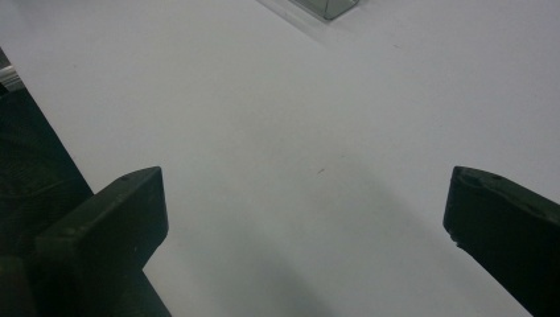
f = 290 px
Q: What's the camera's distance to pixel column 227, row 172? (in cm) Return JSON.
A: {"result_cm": 18.9}
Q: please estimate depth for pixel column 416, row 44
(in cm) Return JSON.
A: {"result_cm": 26.0}
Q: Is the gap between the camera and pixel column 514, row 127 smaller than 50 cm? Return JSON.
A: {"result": true}
